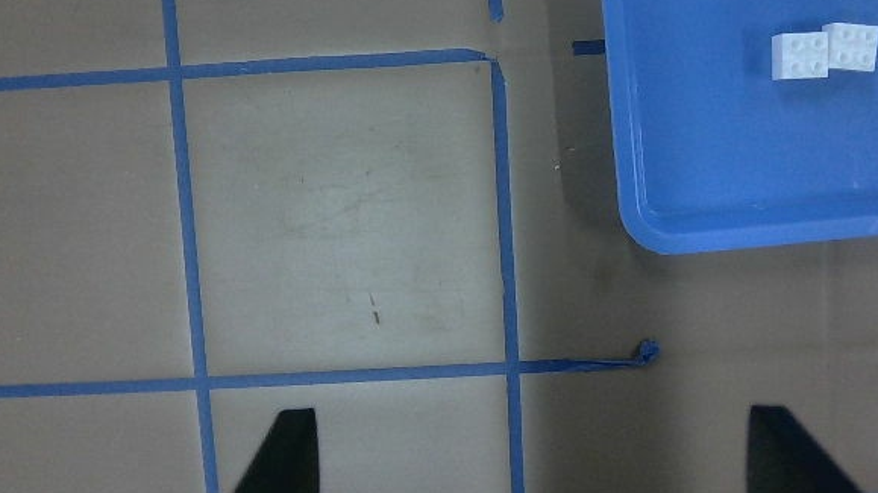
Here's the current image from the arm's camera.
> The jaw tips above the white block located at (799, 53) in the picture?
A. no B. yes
A. no
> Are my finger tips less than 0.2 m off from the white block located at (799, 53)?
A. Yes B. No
B. No
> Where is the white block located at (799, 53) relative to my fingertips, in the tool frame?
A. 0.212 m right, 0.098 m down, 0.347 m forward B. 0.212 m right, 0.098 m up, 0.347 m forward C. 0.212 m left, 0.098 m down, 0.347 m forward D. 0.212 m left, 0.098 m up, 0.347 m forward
B. 0.212 m right, 0.098 m up, 0.347 m forward
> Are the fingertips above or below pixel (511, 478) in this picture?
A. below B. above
B. above
